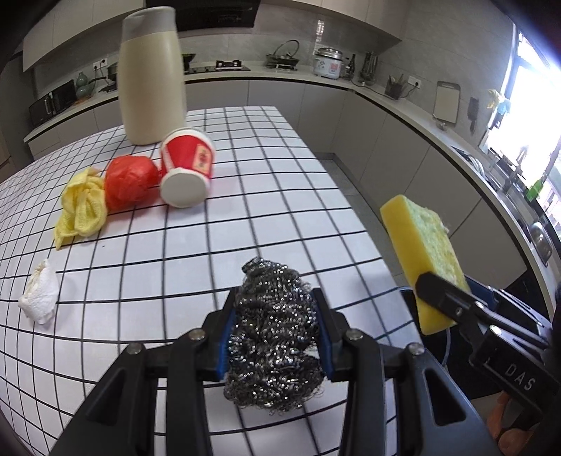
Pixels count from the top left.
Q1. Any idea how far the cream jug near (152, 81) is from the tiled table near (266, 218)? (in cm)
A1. 29.1

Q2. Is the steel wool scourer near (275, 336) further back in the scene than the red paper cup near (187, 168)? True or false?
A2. false

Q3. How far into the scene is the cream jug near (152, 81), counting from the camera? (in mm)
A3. 228

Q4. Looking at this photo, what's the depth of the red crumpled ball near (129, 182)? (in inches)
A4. 7.2

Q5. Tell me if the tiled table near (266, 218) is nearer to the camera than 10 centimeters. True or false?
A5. false

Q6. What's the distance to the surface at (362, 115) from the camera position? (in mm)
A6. 1363

